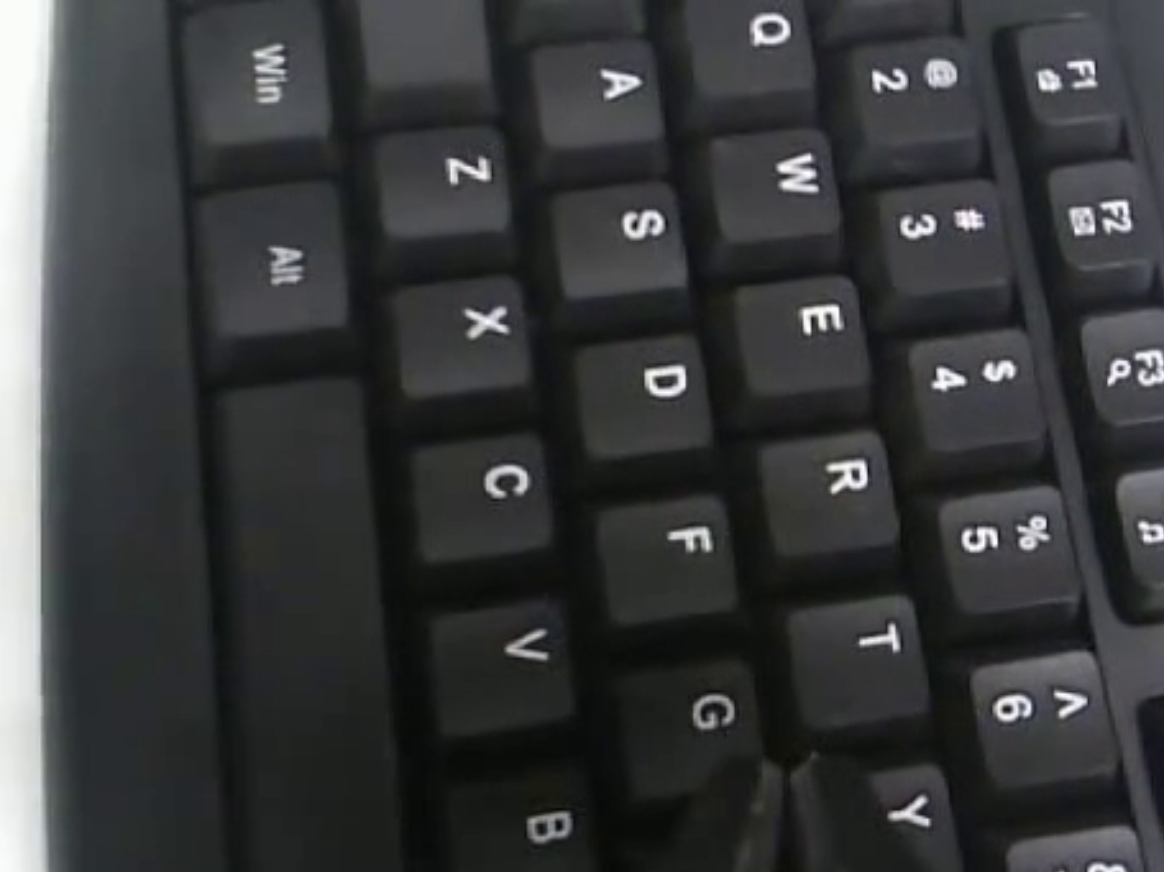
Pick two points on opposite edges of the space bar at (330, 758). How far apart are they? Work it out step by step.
True span ≈ 1.7 cm
Opposite edges: (234, 766), (395, 754)
Span in the image = √((395 - 234)² + (766 - 754)²) = 161 px
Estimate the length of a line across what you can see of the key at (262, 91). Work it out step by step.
True span ≈ 1.6 cm
Opposite edges: (188, 98), (328, 86)
Span in the image = √((328 - 188)² + (98 - 86)²) = 141 px
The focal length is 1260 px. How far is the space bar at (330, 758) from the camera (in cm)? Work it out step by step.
Depth = focal length · true span / span in the image = 1260 · 1.7 / 161 = 13.3 cm
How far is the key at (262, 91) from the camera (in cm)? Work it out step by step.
Depth = focal length · true span / span in the image = 1260 · 1.6 / 141 = 14.3 cm
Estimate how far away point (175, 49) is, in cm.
15.2
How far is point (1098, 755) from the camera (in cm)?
13.7
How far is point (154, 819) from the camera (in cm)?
13.3
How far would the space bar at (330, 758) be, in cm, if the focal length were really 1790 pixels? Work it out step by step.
Depth = focal length · true span / span in the image = 1790 · 1.7 / 161 = 18.9 cm
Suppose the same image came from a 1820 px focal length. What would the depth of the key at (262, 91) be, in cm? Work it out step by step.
Depth = focal length · true span / span in the image = 1820 · 1.6 / 141 = 20.7 cm
